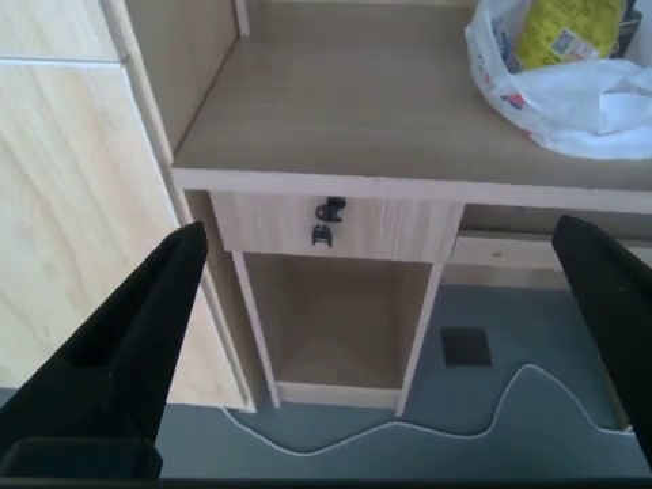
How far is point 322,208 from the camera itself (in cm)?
48.0

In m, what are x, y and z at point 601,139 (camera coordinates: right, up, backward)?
(0.279, 0.106, -0.437)

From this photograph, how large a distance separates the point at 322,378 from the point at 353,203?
50.3 centimetres

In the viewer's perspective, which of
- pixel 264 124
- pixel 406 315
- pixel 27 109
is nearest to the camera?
pixel 27 109

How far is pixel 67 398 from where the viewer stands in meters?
0.074

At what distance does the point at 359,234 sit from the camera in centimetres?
51.7

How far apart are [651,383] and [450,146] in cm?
42.0

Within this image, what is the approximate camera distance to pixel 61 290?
62.2 centimetres

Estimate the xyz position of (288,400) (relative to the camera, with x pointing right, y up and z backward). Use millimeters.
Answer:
(-79, -338, -949)

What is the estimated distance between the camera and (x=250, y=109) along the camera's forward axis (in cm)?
51.9

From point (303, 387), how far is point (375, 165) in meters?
0.580

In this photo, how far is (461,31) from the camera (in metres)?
0.648

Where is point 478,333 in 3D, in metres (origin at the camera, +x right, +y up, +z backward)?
(0.377, -0.220, -1.067)

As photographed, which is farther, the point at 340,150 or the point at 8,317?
the point at 8,317

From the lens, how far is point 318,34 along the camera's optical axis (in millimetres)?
642

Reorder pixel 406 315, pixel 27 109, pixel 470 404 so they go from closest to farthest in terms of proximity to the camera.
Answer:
pixel 27 109, pixel 406 315, pixel 470 404

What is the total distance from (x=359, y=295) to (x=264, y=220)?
1.714ft

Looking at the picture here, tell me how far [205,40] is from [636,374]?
0.549 m

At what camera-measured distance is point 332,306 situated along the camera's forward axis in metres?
0.977

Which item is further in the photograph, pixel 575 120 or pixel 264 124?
pixel 264 124

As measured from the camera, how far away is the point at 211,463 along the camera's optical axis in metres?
0.879

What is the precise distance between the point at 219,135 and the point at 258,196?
0.264 ft

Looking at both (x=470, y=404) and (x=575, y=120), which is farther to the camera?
(x=470, y=404)
